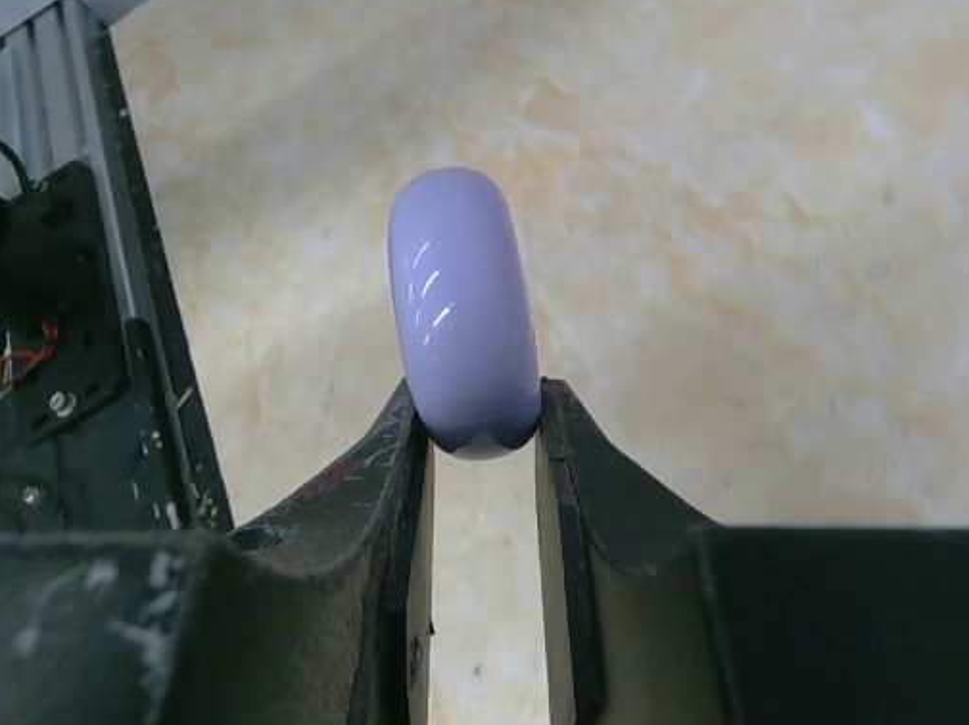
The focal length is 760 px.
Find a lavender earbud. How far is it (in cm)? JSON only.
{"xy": [465, 323], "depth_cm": 11.0}
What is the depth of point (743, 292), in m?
0.330
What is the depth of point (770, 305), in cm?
32.3
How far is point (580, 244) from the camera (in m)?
0.367
